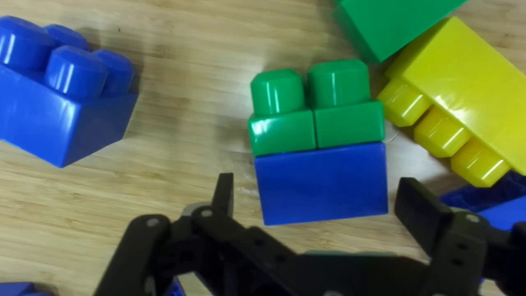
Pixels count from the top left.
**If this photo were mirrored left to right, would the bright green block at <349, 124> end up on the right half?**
No

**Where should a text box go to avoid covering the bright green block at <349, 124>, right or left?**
Left

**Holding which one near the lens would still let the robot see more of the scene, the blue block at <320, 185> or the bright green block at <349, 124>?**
The bright green block

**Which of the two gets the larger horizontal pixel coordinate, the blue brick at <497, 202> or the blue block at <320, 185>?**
The blue brick

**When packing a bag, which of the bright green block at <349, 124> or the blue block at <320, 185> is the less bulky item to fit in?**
The bright green block

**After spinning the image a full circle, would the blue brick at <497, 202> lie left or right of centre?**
Right

